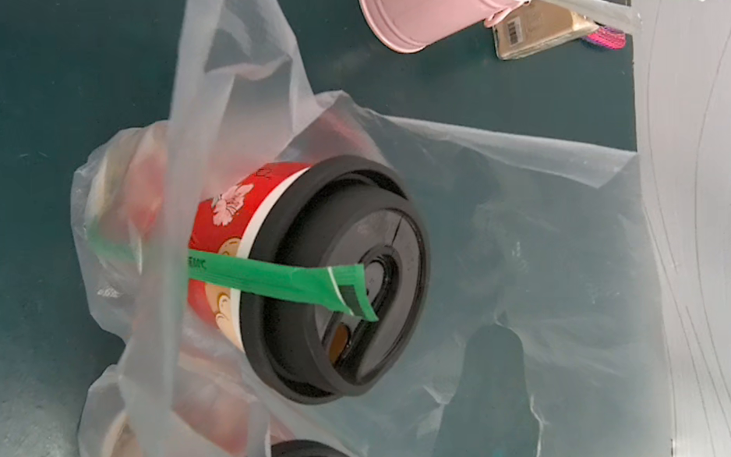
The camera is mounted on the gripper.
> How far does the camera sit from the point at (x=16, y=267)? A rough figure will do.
Roughly 264mm.
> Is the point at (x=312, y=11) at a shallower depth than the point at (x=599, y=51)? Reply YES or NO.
YES.
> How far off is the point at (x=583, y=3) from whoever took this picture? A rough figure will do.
Roughly 355mm.
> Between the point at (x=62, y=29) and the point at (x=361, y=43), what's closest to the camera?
The point at (x=62, y=29).
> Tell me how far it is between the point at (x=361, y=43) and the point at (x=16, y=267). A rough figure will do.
Roughly 284mm.
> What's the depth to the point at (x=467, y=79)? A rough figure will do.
Roughly 496mm.
